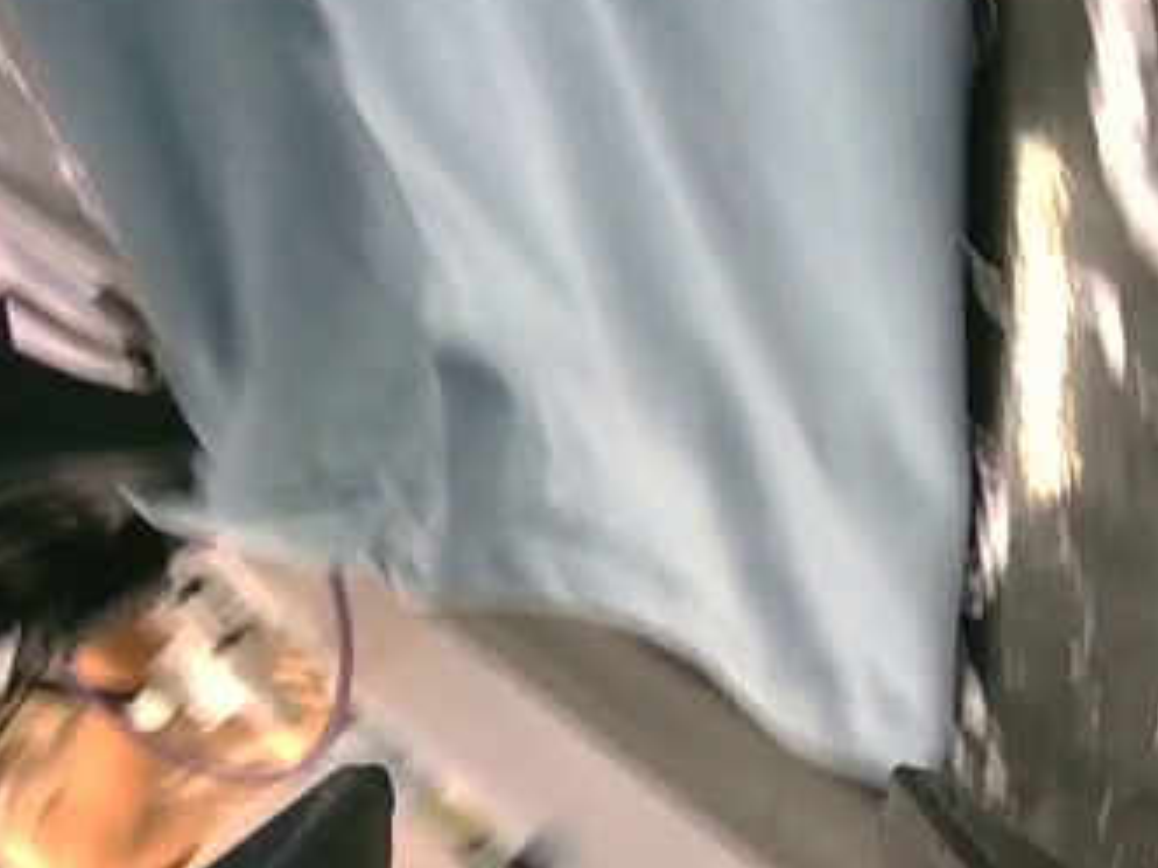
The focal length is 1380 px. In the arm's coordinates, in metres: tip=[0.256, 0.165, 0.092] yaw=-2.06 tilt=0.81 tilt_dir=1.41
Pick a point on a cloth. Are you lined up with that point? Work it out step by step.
Cloth: at (509, 92)
Where the gripper would land, going straight down: (1111, 320)
Offset right in the picture ≈ -0.104 m
Offset up in the picture ≈ -0.021 m, after correcting for the viewing angle (in raw pixels, the point is above the landing spot)
Picture right, in the arm's axes = (cos(yaw), sin(yaw)) = (cos(-2.06), sin(-2.06)) = (-0.470, -0.883)
Picture up, in the arm's axes = (-sin(yaw), cos(yaw)) = (0.883, -0.470)
Move = offset right × picture right + offset up × picture up = -0.104 × (-0.470, -0.883) + (-0.021) × (0.883, -0.470) = (0.030, 0.102) m
Target = tip + move = (0.256, 0.165) + (0.030, 0.102) = (0.286, 0.267) m
Length of the move = √(0.030² + 0.102²) = 0.106 m
Lined up (within 0.02 m)? 0.106 ≥ 0.02, so no
